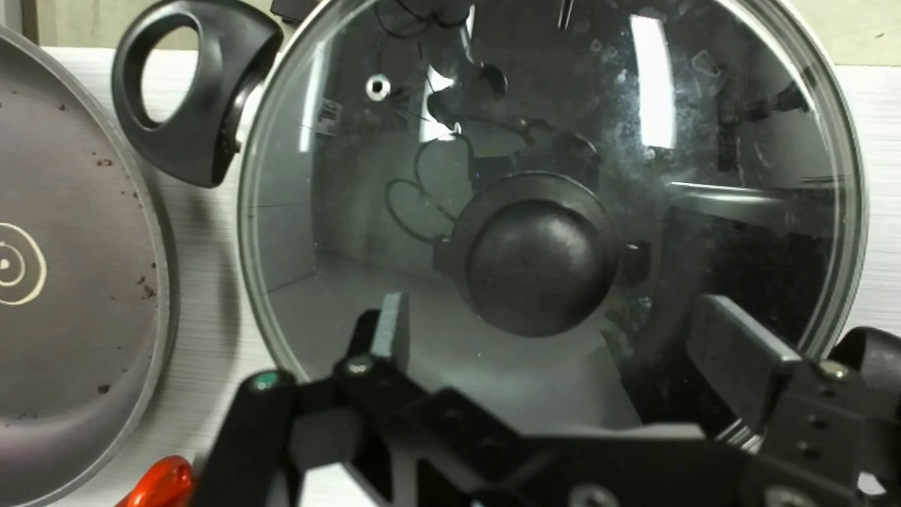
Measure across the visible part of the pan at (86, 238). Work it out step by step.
Actual size ≈ 22.2 cm
Opposite edges: (88, 93), (88, 478)
Apparent size = 478 − 93 = 385 px
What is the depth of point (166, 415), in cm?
37.2
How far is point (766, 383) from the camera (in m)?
0.125
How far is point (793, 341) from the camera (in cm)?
20.3
